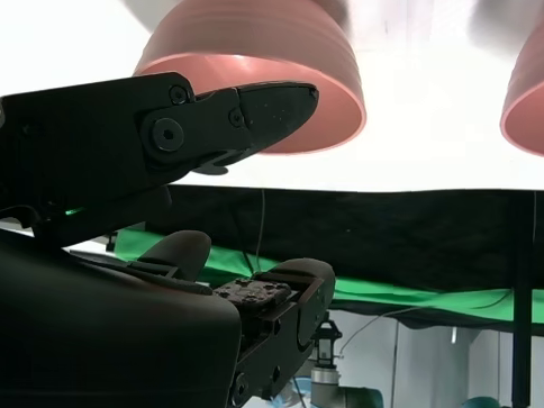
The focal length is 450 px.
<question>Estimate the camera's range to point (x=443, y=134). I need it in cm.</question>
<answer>approx. 36.4 centimeters</answer>
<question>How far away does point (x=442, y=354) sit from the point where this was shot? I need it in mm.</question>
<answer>approx. 1533 millimeters</answer>
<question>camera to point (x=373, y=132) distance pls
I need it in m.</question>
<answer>approx. 0.374 meters</answer>
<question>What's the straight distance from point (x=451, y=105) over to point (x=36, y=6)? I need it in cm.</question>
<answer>approx. 27.3 centimeters</answer>
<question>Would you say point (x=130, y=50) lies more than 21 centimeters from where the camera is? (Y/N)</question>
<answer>Y</answer>
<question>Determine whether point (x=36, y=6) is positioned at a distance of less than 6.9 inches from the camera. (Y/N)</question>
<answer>N</answer>
